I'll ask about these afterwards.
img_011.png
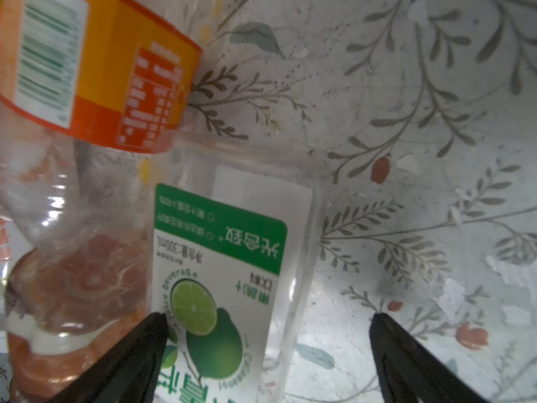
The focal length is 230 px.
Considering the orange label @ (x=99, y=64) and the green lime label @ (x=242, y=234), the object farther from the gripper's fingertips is the orange label.
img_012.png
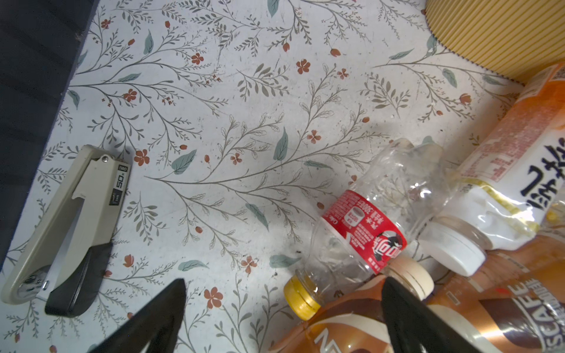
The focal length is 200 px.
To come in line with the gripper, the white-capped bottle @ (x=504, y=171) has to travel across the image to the left.
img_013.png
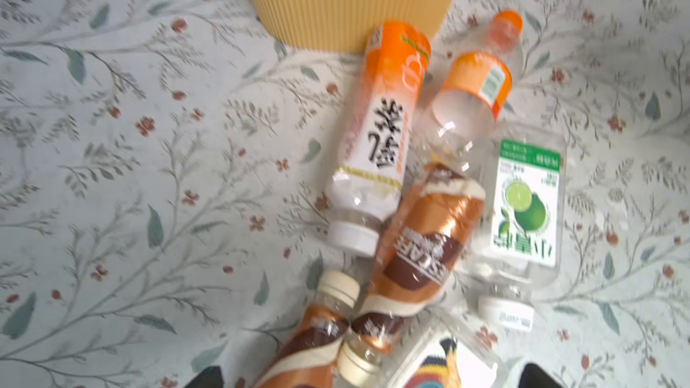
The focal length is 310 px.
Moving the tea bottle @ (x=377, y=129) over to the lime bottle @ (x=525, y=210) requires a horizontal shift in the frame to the right.
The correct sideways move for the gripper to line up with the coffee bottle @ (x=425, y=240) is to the right.
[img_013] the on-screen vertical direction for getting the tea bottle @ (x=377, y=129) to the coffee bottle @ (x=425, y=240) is down
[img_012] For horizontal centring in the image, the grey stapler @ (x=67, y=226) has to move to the right.
